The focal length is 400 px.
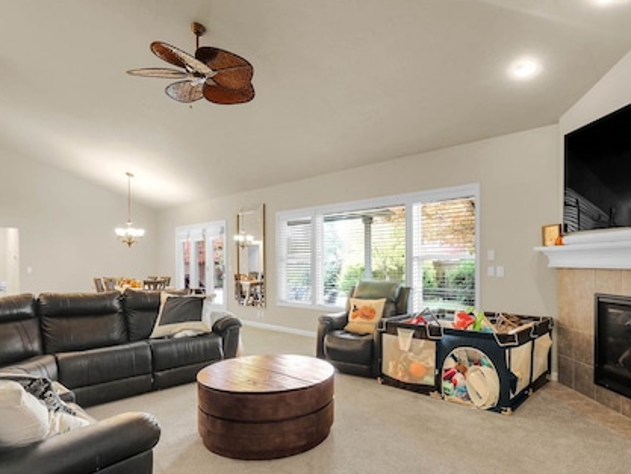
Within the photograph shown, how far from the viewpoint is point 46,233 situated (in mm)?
9522

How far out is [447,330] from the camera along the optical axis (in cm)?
350

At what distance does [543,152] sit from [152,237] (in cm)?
967

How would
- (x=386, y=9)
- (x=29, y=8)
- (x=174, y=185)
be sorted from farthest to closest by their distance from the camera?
1. (x=174, y=185)
2. (x=29, y=8)
3. (x=386, y=9)

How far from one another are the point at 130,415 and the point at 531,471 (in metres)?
2.23

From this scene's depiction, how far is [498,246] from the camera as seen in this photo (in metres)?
4.57

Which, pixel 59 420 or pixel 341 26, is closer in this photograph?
pixel 59 420

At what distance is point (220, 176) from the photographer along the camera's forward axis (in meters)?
7.59

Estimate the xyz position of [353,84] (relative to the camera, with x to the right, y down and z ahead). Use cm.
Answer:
(39, -153, 420)

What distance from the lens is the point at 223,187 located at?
26.6 ft

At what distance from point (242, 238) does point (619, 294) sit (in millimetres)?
6110

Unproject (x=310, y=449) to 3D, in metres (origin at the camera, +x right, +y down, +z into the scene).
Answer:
(-0.03, 1.41, 2.59)

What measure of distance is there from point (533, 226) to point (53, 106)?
6896 mm

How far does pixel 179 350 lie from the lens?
4035 millimetres

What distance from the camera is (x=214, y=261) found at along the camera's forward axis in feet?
30.3

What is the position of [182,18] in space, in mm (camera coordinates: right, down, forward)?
(-1169, -1912, 3789)

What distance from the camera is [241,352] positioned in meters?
4.92

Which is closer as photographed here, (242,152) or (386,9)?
(386,9)

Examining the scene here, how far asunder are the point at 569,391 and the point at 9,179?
1087 centimetres

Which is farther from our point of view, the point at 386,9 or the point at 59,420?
the point at 386,9

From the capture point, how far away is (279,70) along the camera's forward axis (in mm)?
4226

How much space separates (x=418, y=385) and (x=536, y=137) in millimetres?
2912

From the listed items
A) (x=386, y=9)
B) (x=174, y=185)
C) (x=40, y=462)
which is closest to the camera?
(x=40, y=462)
